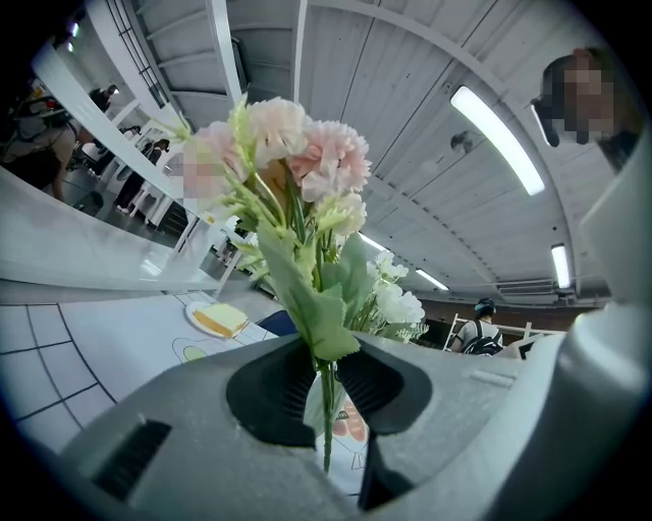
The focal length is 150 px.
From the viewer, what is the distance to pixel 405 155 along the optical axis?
5.452ft

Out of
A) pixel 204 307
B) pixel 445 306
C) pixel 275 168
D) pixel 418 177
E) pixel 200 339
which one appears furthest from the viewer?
pixel 445 306

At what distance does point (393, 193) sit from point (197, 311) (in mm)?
2649

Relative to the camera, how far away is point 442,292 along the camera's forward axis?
4336mm

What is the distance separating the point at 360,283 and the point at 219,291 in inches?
58.62

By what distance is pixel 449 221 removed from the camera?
218.9cm

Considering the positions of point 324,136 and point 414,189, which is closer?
point 324,136

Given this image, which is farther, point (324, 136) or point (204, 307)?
point (204, 307)

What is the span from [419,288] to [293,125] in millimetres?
5745

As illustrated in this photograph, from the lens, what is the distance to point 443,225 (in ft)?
7.691

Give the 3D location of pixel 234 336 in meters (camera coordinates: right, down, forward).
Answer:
(-0.242, 0.214, 0.348)

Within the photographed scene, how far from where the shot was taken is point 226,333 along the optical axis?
1.015 ft

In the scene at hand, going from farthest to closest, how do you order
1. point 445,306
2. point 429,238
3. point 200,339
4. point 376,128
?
1. point 445,306
2. point 429,238
3. point 376,128
4. point 200,339

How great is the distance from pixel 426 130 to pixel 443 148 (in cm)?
28.7

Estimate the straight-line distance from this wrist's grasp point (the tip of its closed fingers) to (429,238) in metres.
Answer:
3.523

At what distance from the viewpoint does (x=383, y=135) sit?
1.579m

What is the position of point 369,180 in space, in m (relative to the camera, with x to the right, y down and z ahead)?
(0.694, -1.209, 2.253)

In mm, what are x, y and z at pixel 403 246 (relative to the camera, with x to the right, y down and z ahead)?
(2012, -247, 3698)

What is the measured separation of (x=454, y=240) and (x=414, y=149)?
1.880 m

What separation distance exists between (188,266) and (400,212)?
3.184 meters

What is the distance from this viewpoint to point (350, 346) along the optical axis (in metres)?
0.081

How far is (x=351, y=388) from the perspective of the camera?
8.3cm

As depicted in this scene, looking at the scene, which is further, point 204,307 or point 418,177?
point 418,177

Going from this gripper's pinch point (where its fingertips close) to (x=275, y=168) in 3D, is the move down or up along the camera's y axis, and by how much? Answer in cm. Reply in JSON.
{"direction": "up", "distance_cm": 11.1}

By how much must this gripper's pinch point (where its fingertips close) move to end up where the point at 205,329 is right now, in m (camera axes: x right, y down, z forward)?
(-0.292, 0.119, 0.178)

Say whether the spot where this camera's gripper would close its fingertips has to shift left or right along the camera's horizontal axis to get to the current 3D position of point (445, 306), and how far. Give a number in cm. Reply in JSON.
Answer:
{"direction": "right", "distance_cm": 408.7}

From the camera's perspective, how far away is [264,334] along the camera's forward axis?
0.465 meters
